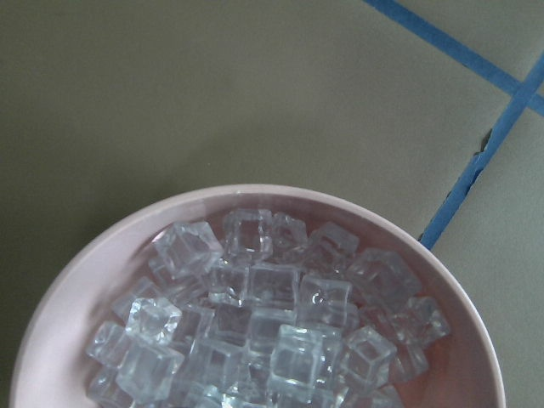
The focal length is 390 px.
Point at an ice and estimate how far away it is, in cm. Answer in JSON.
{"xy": [188, 248], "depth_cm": 19.2}
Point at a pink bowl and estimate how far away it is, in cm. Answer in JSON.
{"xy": [53, 370], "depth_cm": 17.9}
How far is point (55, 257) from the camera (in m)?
0.256
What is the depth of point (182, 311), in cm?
19.8
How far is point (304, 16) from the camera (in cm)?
24.2
